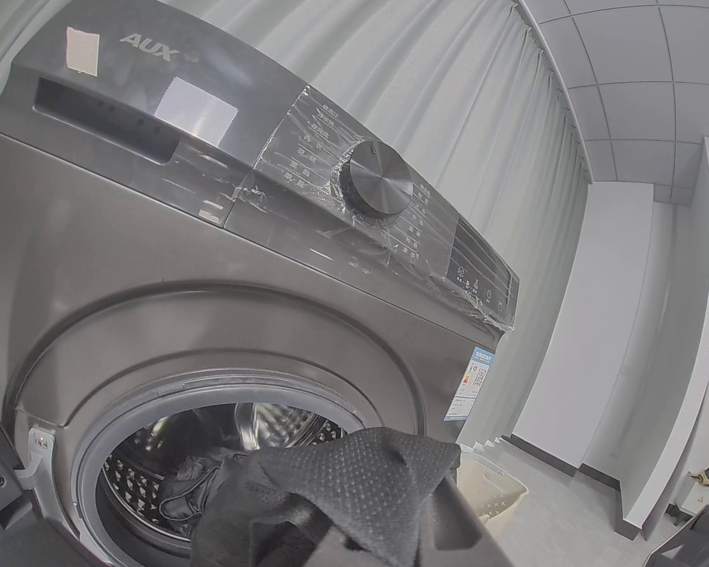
Question: Measure the straight-line distance from the spot at pixel 431,356 to the spot at pixel 523,246. Measure in millimetres.
Answer: 1465 mm

Question: Distance of the spot at pixel 539,421 relative to the spot at pixel 522,217 (millimetres)?
Answer: 1793 mm

Question: Relative to the spot at pixel 360,116, how far back does the spot at pixel 539,421 sit (millimetres)?
Answer: 951 mm

